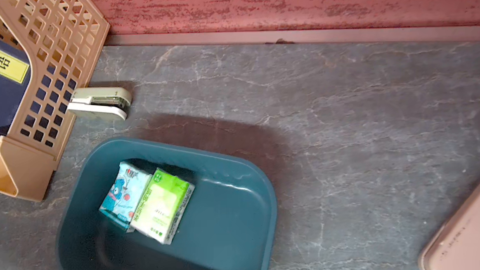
Q: How wide does the hand have to open to take the green packet seen at 168,192 (inches)? Spell it out.
A: two inches
Q: How far back from the lens is the green packet seen at 168,192 (inches)? Spell it out.
A: thirteen inches
